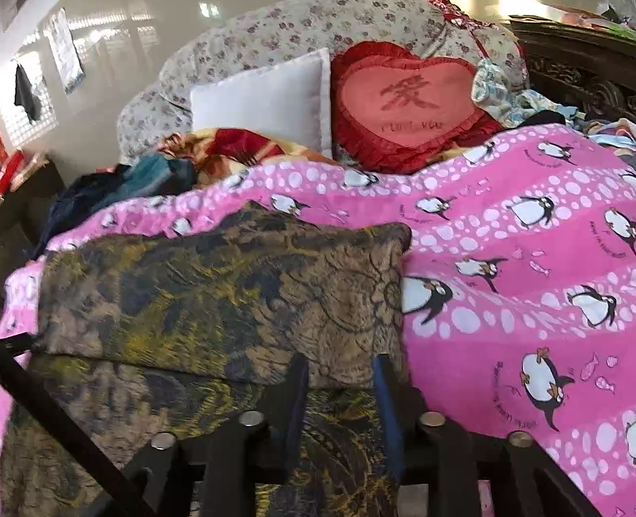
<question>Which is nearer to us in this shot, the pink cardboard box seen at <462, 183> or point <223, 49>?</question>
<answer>I can't see the pink cardboard box here.</answer>
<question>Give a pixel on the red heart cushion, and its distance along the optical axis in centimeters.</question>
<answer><407, 102>, 54.5 cm</answer>
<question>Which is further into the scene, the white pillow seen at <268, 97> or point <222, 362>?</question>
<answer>Looks like the white pillow seen at <268, 97>.</answer>
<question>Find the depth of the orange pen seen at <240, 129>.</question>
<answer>I can't see the orange pen here.</answer>
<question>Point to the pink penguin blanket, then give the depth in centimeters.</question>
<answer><561, 290>, 19.2 cm</answer>
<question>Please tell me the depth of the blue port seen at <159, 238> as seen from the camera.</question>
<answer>I can't answer that: there isn't a blue port in the photo.</answer>
